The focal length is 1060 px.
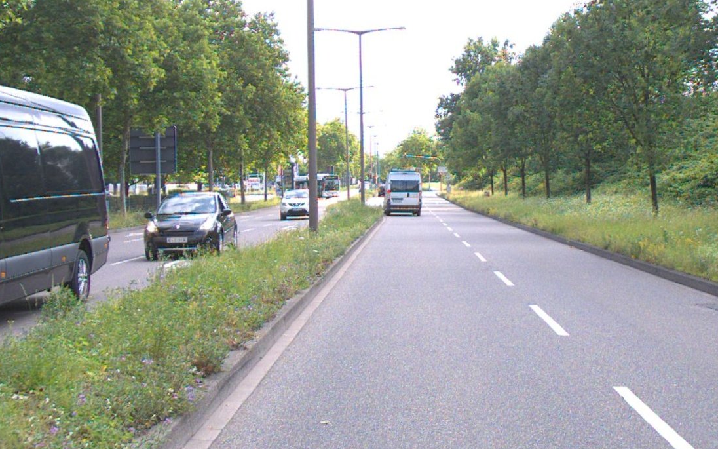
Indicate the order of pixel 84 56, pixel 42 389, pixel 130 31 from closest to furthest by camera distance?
pixel 42 389
pixel 130 31
pixel 84 56

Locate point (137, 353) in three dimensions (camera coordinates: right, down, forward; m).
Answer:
(-1.68, 0.93, 8.24)

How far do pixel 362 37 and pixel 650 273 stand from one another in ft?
142

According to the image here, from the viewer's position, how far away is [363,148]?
61471mm

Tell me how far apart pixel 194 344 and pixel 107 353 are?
0.63 m

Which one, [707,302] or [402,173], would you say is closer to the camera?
[707,302]

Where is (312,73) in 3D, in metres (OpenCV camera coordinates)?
(-1.17, -3.68, 26.97)

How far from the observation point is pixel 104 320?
29.3 ft

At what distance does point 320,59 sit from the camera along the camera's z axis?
27142mm

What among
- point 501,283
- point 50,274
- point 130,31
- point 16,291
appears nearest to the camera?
point 16,291

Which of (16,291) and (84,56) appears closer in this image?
(16,291)

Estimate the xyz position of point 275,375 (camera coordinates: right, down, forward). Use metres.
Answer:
(-0.69, 1.20, 8.98)

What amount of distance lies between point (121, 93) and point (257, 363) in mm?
35606

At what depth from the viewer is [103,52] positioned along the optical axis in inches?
1556

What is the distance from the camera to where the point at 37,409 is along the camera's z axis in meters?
5.98

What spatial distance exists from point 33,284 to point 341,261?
9978mm

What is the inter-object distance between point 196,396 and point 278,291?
623 centimetres

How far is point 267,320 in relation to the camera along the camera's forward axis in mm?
10974

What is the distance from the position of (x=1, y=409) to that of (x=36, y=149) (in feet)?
23.9

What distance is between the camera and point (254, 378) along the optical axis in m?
8.79

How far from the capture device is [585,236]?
29.2m

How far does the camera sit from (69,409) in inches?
242

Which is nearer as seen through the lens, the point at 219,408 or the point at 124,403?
the point at 124,403
